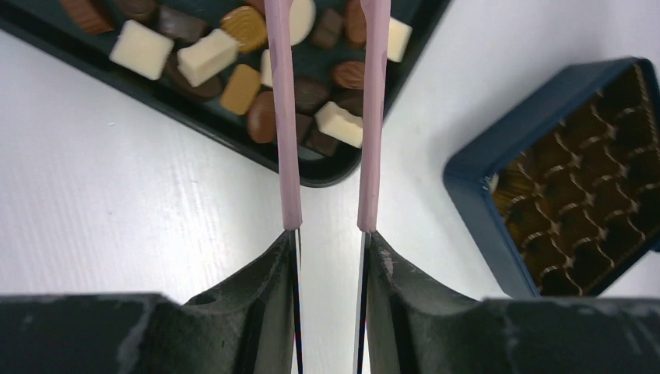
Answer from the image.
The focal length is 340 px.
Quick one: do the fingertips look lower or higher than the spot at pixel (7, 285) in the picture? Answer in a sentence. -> In the picture, the fingertips appear higher than the spot at pixel (7, 285).
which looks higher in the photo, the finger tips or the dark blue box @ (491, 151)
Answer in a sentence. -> The dark blue box @ (491, 151) is higher in the photo.
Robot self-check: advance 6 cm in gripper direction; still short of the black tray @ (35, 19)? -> yes
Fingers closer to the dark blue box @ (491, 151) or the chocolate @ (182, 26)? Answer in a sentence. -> My pick is the chocolate.
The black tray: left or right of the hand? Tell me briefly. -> My answer: left.
